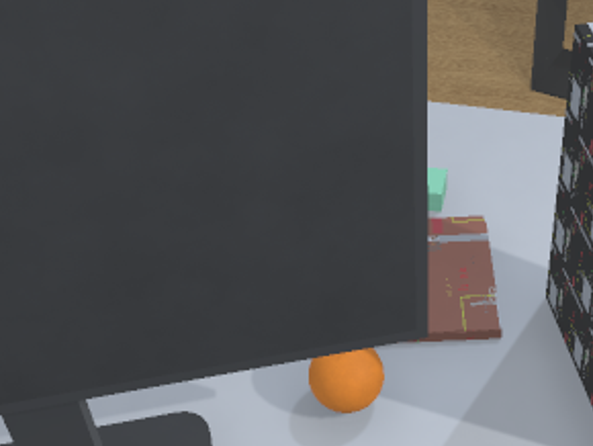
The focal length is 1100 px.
In terms of depth, which comes first from the camera: the monitor at (64, 203) or pixel (450, 332)? Return JSON.

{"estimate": "monitor at (64, 203)"}

If you measured from the camera, would pixel (90, 322) or pixel (430, 334) be closer? Return JSON.

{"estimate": "pixel (90, 322)"}

What's the distance between pixel (317, 365) and the monitor at (64, 203) (centimetres)? Return JSON.

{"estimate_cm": 31.9}

How far away does pixel (317, 365) sit from the point where this was shot (centimetres)? Return JSON.

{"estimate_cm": 91.5}

Which is further into the scene, pixel (401, 279) or pixel (557, 367)? Return JSON.

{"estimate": "pixel (557, 367)"}

I want to know how far pixel (385, 399) is from the camera. In centimetres, please. Return JSON.

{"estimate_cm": 94.6}

